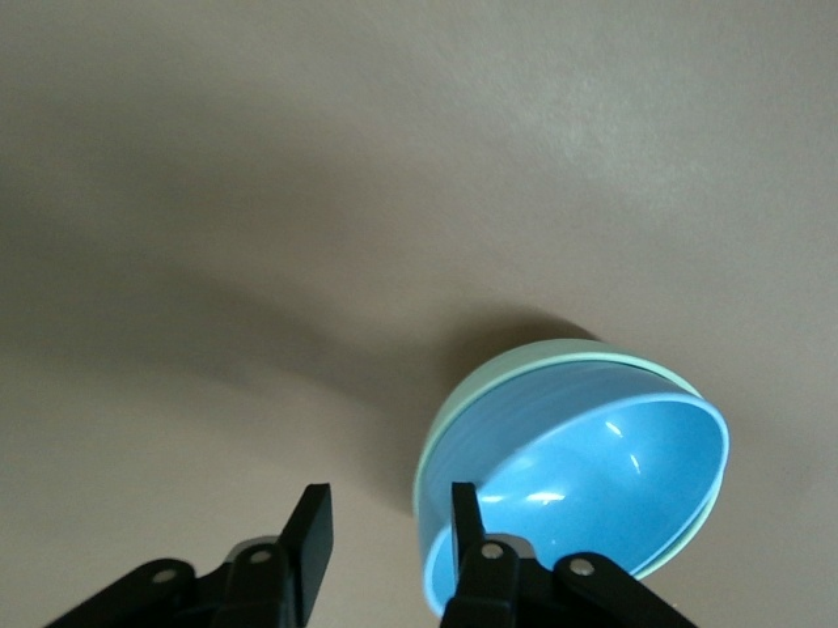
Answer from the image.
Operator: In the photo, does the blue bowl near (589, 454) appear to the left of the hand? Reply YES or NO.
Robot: NO
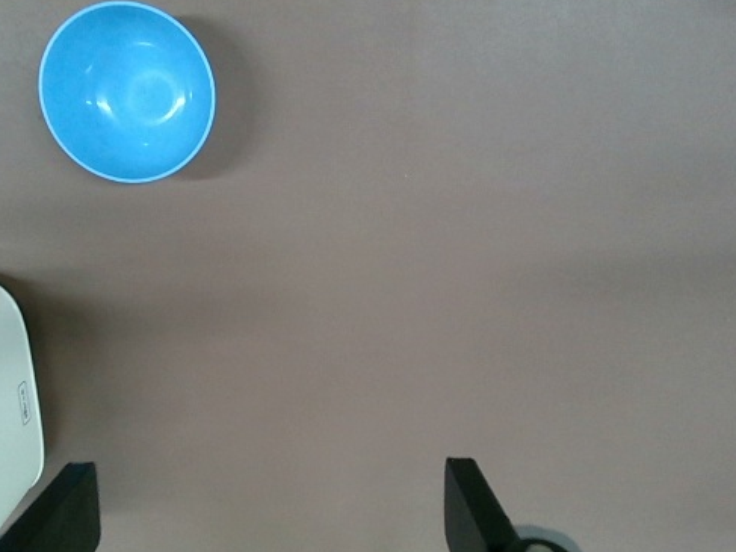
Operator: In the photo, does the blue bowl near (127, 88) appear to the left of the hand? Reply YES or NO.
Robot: YES
